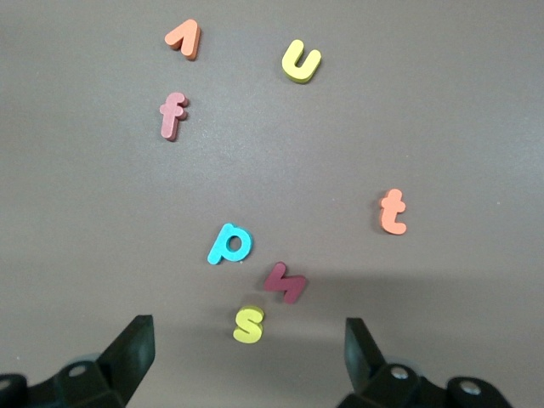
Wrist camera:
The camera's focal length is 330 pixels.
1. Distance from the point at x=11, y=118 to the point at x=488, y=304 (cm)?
37.8cm.
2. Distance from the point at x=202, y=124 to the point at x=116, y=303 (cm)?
14.9cm.
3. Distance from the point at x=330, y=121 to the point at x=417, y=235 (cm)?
10.3cm.
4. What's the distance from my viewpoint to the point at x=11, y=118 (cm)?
24.9cm.
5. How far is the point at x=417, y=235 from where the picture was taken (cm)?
23.3cm.
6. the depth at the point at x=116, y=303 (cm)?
24.5cm.
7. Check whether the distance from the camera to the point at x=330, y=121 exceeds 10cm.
Yes.
